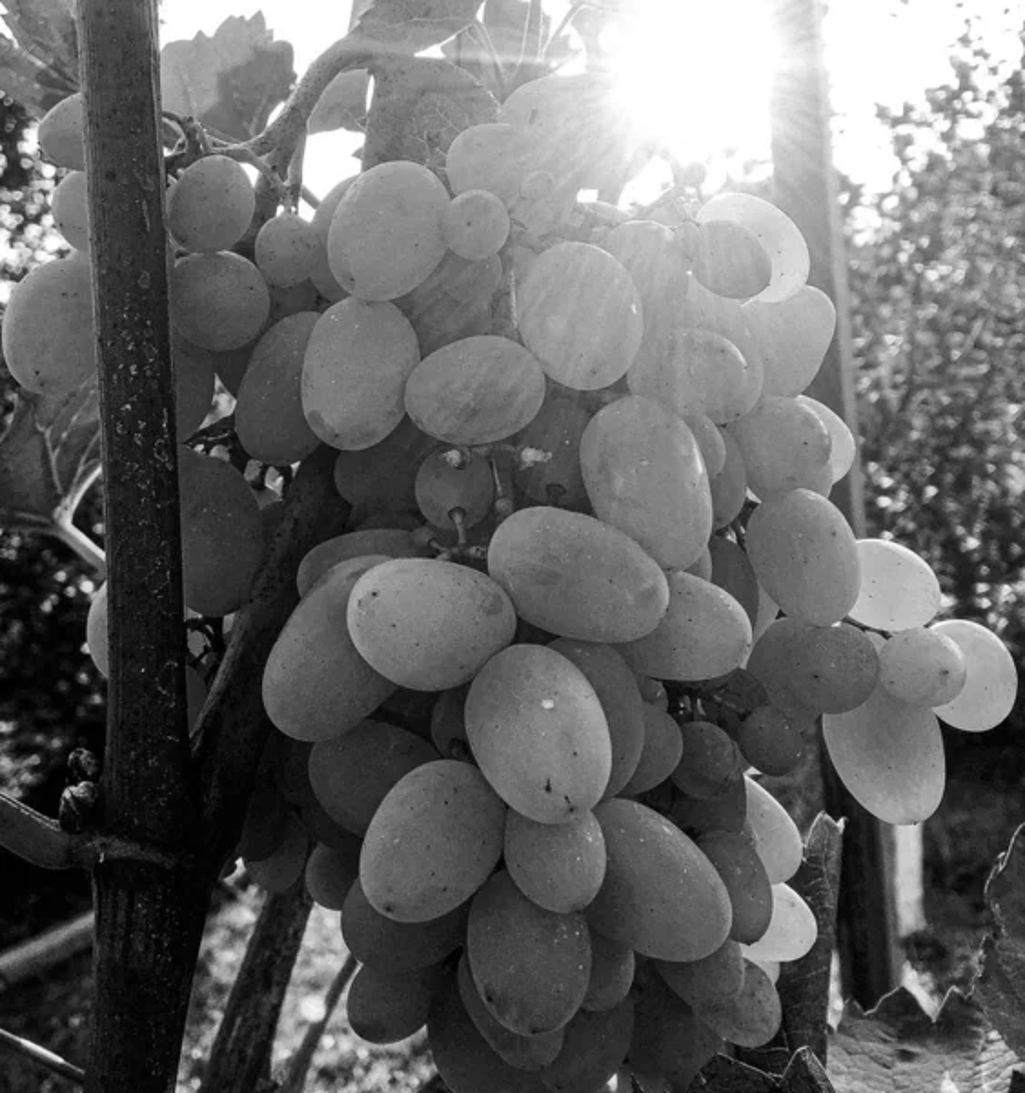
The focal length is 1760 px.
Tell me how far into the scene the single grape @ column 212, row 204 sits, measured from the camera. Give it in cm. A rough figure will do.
28
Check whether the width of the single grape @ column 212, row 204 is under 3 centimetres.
Yes
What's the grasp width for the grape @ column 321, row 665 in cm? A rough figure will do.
2
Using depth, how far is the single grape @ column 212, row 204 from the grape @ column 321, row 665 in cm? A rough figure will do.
8
